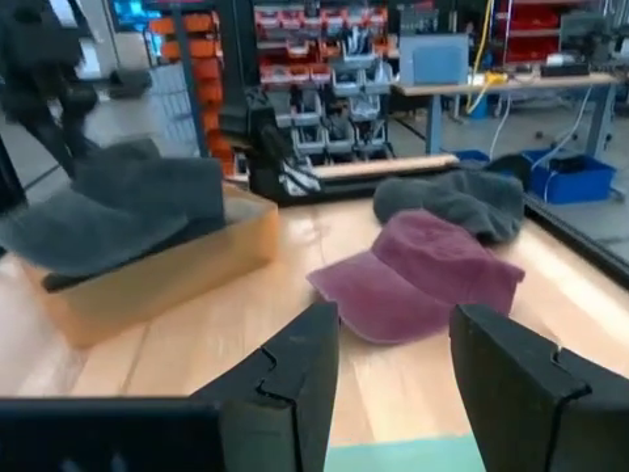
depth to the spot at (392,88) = 218.6 cm
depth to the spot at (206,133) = 259.8 cm
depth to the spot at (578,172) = 257.1 cm
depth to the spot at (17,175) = 63.0 cm
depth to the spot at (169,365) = 38.3 cm
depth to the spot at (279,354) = 7.3 cm
